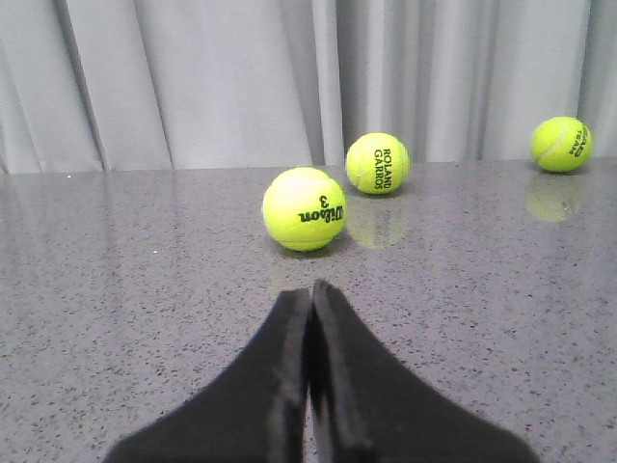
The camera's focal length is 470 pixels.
**Hey, which is nearer the camera, the surface at (275, 274) or the surface at (276, 95)? Answer in a sentence.**
The surface at (275, 274) is closest.

**depth of the surface at (473, 53)
Answer in a sentence.**
It's roughly 23.9 inches from the lens.

**What's the range from the camera to the surface at (109, 229)? Tell me briefly.**
Depth: 18.7 inches.

**From this vantage point, how far off is the surface at (586, 46)? Tell me briefly.**
23.6 inches or so.

**does the surface at (543, 342) sit further than 14 inches away from the lens
Yes or no?**
no

